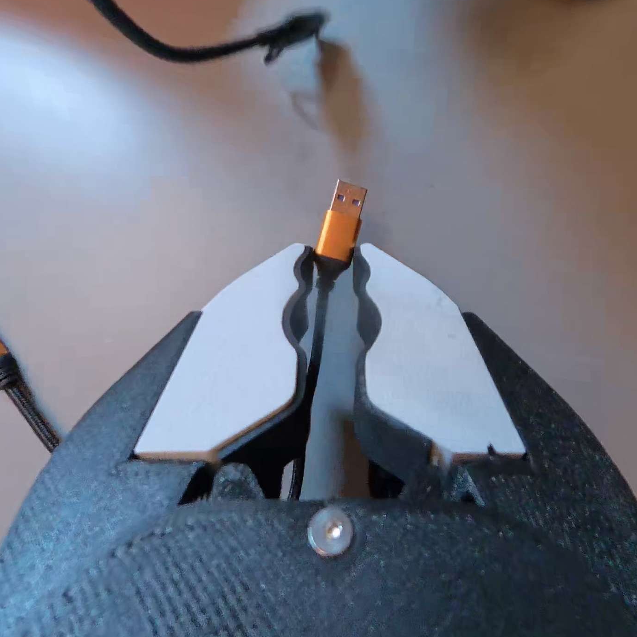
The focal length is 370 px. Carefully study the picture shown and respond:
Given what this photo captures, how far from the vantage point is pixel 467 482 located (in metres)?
0.063

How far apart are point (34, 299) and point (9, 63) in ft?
0.377

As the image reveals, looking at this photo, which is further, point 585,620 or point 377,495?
point 377,495

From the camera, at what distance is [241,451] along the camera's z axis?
0.226 ft

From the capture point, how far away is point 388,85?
0.173 m

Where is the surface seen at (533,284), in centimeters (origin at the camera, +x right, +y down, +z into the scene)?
(10.0, -1.7, 16.8)

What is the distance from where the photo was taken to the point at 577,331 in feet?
0.549

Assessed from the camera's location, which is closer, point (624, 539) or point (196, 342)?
point (624, 539)

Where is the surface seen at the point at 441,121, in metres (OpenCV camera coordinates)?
(0.062, -0.098, 0.172)

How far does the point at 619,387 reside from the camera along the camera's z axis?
16.6 centimetres

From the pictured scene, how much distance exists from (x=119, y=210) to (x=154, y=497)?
0.476 ft

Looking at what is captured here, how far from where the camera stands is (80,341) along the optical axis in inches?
6.44

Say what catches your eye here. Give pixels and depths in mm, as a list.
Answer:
- USB-A plug [341,223]: 131 mm

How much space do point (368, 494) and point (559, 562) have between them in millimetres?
119

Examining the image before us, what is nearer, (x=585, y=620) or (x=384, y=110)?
(x=585, y=620)

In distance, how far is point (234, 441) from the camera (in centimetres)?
6.9

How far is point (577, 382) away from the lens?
6.53 inches

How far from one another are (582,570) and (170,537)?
0.173 feet
